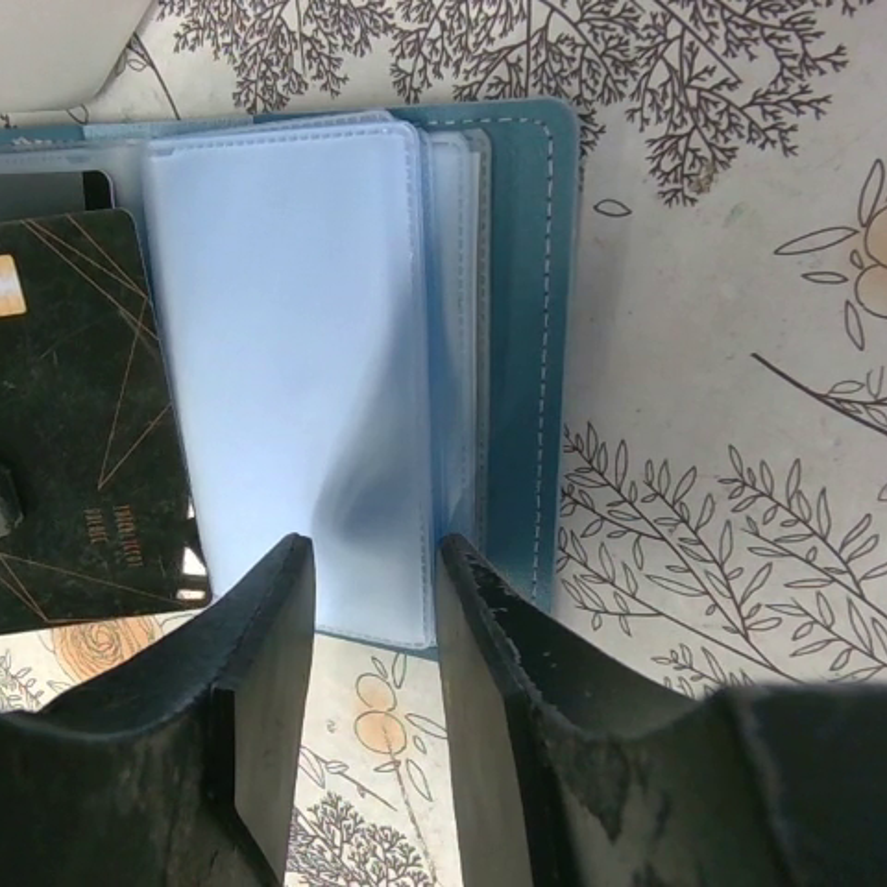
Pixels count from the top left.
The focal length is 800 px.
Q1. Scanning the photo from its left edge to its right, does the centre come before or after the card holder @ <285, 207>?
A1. after

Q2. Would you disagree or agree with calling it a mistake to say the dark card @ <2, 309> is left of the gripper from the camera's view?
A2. disagree

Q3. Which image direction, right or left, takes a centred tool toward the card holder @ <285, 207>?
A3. left

